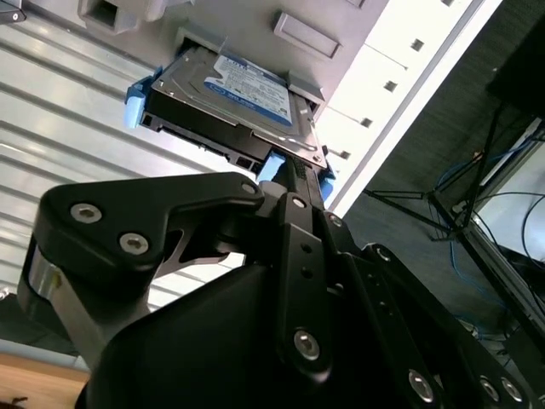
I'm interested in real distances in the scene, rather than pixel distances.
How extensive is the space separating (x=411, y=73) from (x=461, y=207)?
1.238 meters

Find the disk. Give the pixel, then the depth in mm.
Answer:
(234, 97), 199 mm

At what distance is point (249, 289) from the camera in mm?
81

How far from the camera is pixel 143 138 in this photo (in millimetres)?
341

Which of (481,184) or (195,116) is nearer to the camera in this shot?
(195,116)

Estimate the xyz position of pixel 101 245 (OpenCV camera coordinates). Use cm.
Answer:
(-3.5, 0.9, 6.9)

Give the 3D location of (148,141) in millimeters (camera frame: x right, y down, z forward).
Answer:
(-126, -62, 344)

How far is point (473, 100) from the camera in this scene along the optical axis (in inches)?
44.93

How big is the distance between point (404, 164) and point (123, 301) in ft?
4.345

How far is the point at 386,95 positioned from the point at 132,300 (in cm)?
30.9

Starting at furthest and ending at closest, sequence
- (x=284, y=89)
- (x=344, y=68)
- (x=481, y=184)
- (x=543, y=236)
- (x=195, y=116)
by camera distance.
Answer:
1. (x=543, y=236)
2. (x=481, y=184)
3. (x=344, y=68)
4. (x=284, y=89)
5. (x=195, y=116)

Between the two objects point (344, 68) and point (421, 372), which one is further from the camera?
point (344, 68)

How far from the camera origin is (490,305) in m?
1.742

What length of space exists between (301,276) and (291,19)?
0.249 meters

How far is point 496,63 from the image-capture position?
1.074m

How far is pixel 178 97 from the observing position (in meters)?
0.166

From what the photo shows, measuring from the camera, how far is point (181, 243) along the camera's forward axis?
0.099 metres

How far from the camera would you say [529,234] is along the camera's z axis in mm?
1302
